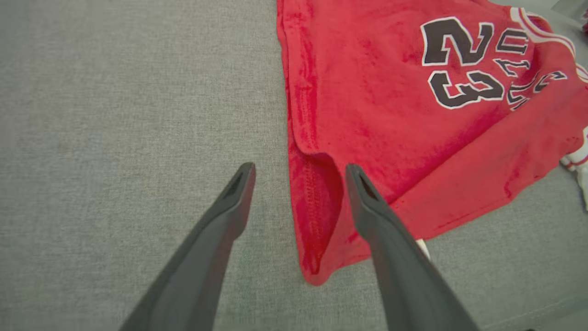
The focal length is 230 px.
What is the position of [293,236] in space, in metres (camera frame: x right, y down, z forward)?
(0.000, 0.051, 0.144)

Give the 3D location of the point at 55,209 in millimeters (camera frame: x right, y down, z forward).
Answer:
(-146, 32, 130)

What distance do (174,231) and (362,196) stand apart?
0.377 feet

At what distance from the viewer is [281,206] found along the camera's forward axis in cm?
14.9

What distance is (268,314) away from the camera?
129mm

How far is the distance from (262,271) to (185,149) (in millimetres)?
96

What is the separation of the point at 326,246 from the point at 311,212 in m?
0.023

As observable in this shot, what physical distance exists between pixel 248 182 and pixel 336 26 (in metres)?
0.201

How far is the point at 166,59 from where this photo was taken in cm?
18.5

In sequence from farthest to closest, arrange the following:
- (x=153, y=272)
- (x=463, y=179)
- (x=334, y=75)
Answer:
(x=334, y=75)
(x=463, y=179)
(x=153, y=272)

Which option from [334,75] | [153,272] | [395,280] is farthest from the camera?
[334,75]

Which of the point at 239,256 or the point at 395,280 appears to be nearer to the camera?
the point at 395,280

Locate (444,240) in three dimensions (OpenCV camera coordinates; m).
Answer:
(0.109, 0.060, 0.159)

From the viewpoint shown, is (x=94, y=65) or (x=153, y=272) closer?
(x=153, y=272)

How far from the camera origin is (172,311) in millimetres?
52

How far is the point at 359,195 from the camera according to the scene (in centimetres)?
8.6

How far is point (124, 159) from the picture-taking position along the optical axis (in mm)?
146

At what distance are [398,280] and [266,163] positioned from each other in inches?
4.43

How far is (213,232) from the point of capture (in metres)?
0.070

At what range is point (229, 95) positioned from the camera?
17.6 cm

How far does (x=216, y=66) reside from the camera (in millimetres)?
187

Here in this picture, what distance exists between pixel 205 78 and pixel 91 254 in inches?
5.55

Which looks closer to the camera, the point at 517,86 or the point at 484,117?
the point at 484,117
